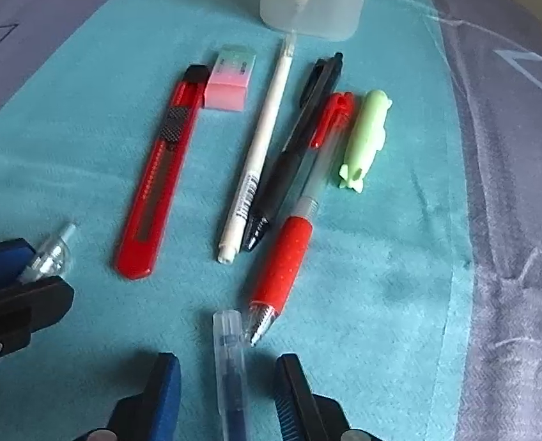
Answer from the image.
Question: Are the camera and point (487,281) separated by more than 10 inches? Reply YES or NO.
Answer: NO

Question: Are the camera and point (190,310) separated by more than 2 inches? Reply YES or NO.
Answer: YES

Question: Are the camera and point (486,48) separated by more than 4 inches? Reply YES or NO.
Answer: YES

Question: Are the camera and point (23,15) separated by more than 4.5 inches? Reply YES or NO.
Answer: YES

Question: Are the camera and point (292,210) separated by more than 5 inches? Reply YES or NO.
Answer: YES

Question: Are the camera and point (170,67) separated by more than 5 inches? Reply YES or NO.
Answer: YES

